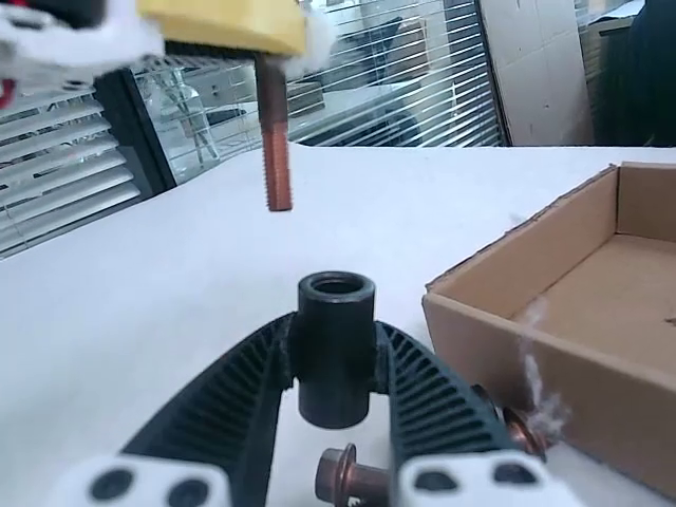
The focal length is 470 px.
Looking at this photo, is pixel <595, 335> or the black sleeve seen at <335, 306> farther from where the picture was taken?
Pixel <595, 335>.
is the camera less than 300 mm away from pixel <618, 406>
Yes.
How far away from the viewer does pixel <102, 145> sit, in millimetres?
~673 mm.
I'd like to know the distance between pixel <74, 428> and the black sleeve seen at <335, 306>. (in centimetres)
~18.6 cm.
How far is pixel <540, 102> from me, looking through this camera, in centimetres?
~124.5 cm.
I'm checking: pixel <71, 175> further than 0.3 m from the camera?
Yes.
